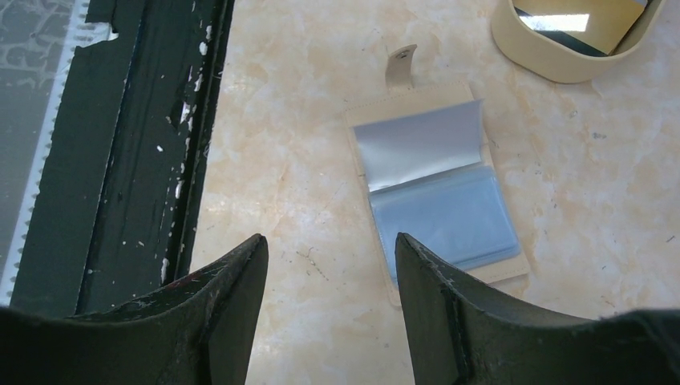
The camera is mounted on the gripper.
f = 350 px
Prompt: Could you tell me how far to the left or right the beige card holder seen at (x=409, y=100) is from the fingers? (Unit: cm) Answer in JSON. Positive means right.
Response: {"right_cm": 6.1}

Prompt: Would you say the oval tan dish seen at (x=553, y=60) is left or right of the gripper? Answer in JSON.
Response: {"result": "right"}

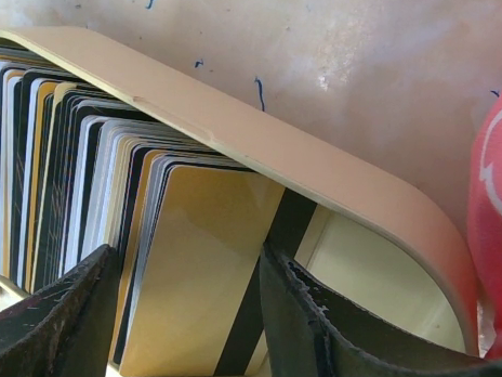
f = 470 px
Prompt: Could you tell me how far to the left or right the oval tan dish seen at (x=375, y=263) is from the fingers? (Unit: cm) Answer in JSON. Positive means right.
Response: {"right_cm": 5.9}

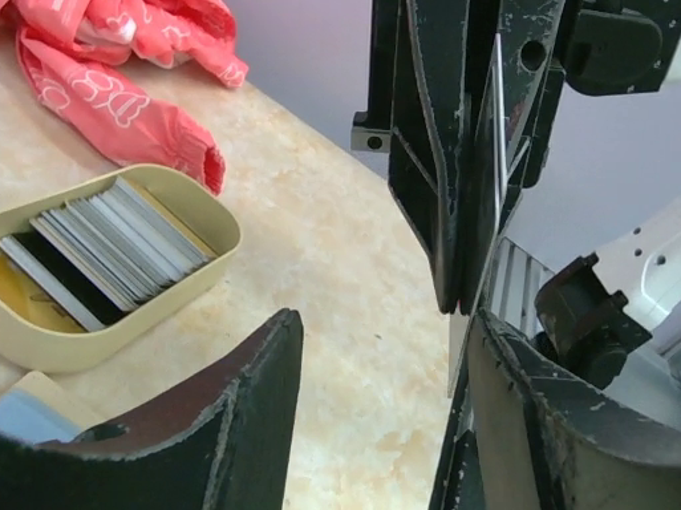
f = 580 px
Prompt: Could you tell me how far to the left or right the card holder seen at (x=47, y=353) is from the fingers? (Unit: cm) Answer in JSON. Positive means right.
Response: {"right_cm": -18.1}

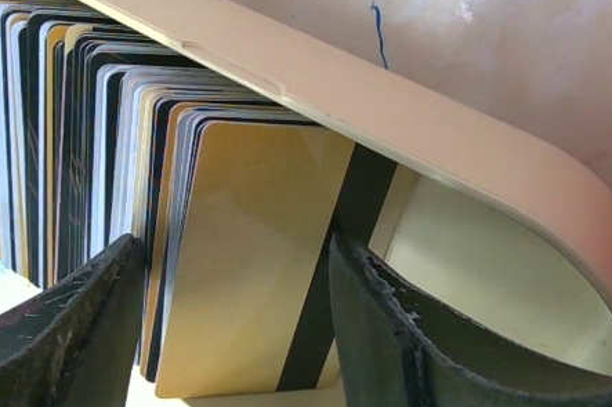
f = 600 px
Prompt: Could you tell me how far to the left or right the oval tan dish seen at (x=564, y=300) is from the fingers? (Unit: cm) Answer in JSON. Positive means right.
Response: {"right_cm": 7.6}

